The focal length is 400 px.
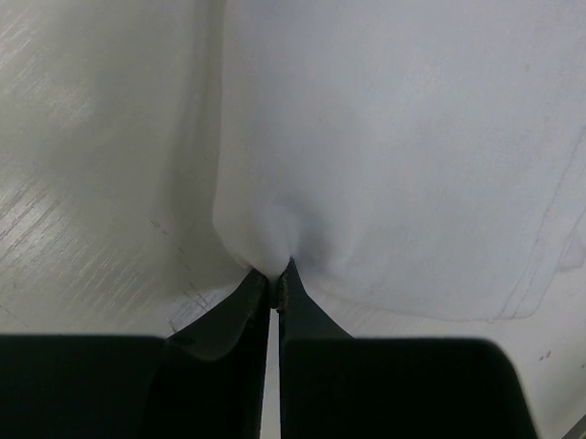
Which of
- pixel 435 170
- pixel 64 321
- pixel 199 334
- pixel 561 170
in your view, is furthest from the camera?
pixel 561 170

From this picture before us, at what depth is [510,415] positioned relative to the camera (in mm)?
30

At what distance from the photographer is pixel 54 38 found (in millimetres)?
105

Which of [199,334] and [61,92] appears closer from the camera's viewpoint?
[199,334]

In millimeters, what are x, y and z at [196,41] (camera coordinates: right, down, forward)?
(-28, -52, 117)

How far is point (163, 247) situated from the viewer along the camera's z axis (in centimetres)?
13.4

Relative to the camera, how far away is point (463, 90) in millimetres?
149

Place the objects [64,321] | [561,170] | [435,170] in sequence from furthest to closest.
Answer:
[561,170], [435,170], [64,321]

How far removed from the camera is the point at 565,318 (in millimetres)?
224

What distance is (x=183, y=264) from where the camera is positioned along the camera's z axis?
0.452 ft

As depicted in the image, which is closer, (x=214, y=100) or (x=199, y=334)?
(x=199, y=334)

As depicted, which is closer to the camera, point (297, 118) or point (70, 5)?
point (70, 5)

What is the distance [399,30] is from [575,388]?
0.835ft

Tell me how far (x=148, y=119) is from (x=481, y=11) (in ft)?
0.40

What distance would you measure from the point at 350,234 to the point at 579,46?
0.12m

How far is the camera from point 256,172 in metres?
0.13

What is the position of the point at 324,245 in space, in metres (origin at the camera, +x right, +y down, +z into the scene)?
(0.012, 0.010, 0.150)

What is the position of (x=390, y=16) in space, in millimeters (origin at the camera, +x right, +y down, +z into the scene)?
(32, -67, 130)

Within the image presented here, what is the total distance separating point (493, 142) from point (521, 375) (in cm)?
14.7

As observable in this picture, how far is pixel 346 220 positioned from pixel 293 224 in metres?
0.02

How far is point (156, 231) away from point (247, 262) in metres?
0.03

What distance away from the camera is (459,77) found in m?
0.15

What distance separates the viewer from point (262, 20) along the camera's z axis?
0.388ft
